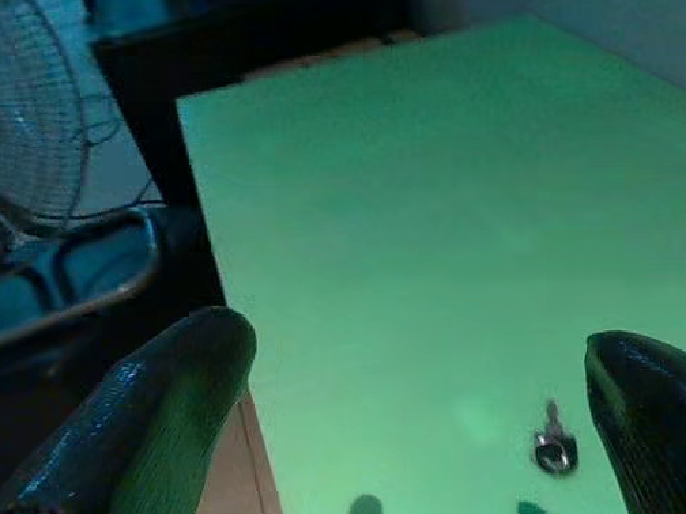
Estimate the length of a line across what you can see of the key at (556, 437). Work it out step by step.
Actual size ≈ 1.9 cm
Edge pixels: (534, 437), (573, 437)
Size in the image = 573 − 534 = 39 px
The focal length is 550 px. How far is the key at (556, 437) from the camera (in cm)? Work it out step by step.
Distance from the camera = focal length × actual size / size in the image = 550 × 1.9 / 39 = 26.8 cm
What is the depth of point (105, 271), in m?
0.80
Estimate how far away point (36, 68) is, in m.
0.62
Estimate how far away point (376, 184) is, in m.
0.45
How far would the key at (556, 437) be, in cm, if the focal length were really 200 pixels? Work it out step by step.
Distance from the camera = focal length × actual size / size in the image = 200 × 1.9 / 39 = 9.7 cm
